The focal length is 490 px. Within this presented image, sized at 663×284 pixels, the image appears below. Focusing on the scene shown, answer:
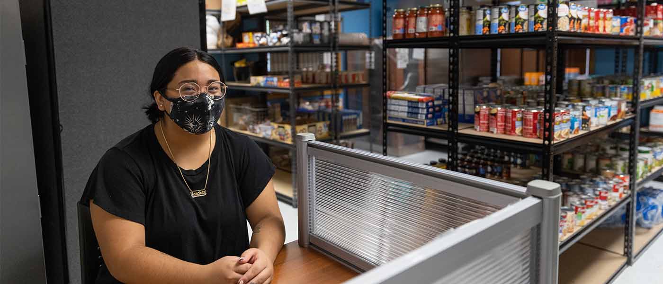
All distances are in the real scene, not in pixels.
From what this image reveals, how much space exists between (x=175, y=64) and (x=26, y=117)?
29.3 inches

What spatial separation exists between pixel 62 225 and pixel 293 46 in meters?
2.60

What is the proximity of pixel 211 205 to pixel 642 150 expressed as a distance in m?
3.18

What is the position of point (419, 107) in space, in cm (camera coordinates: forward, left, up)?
(288, -51, 20)

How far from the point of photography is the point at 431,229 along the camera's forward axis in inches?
51.4

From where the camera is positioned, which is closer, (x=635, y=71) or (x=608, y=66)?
(x=635, y=71)

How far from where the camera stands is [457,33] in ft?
8.57

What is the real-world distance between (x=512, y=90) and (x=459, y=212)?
84.1 inches

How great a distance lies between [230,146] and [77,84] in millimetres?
795

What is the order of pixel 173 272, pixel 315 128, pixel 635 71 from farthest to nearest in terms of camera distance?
pixel 315 128 > pixel 635 71 > pixel 173 272

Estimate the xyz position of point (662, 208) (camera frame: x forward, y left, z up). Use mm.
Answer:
(3822, -2564, -511)

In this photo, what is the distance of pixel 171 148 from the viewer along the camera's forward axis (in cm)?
153

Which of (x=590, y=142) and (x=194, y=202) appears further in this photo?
(x=590, y=142)

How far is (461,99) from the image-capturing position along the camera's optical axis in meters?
2.98

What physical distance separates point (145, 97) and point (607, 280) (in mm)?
2748

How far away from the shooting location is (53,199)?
199 centimetres

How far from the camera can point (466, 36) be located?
101 inches

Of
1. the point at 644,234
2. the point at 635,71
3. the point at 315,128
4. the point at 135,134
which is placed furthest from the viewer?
the point at 315,128

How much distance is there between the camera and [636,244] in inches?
134

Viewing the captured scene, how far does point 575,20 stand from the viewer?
2.40 meters

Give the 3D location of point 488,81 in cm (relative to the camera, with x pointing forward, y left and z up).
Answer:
(438, -139, 53)

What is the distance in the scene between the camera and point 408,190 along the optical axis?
1.34 metres

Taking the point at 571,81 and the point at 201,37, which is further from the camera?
the point at 571,81
